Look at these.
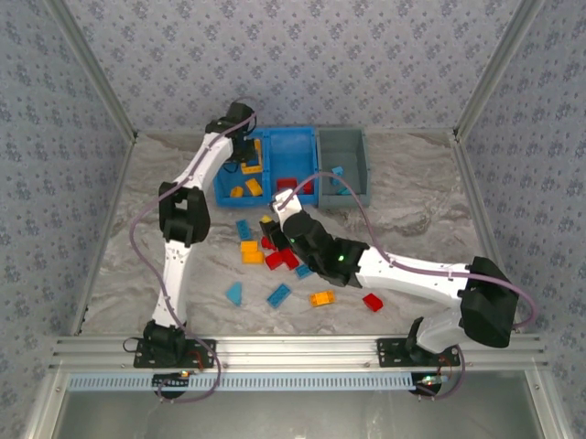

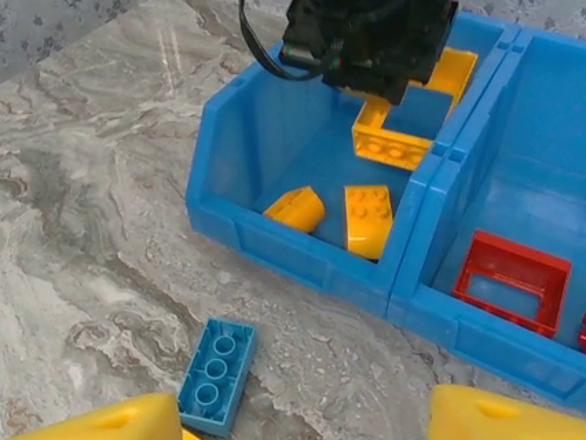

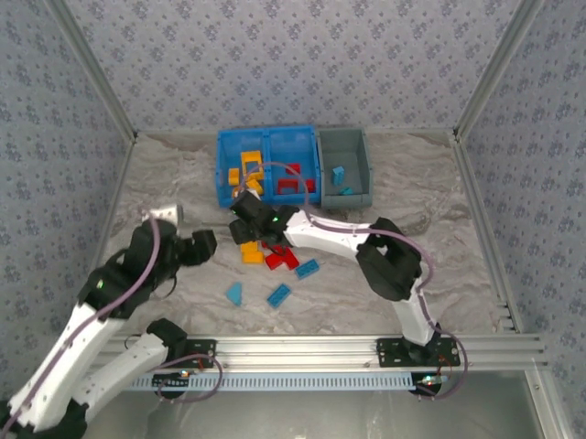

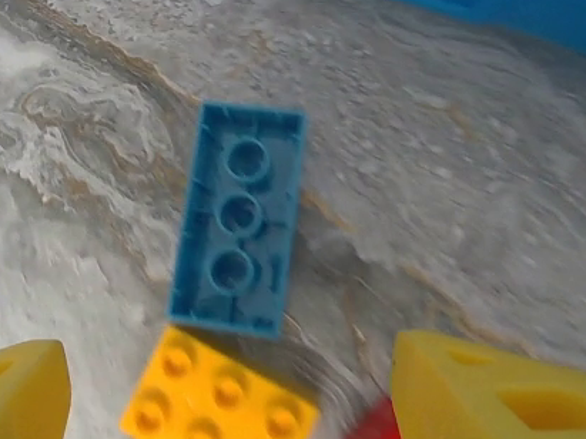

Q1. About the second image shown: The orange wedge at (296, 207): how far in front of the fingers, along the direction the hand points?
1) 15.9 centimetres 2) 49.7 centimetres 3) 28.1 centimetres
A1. 3) 28.1 centimetres

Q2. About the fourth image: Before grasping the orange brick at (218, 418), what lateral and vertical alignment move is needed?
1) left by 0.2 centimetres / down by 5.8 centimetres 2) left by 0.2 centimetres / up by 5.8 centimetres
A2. 1) left by 0.2 centimetres / down by 5.8 centimetres

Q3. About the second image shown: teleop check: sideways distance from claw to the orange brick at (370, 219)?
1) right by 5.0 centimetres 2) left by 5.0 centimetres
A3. 1) right by 5.0 centimetres

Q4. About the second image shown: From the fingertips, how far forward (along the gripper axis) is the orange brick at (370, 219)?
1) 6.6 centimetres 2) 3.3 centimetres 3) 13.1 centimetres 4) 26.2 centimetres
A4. 4) 26.2 centimetres

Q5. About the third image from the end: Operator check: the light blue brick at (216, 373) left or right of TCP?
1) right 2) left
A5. 2) left

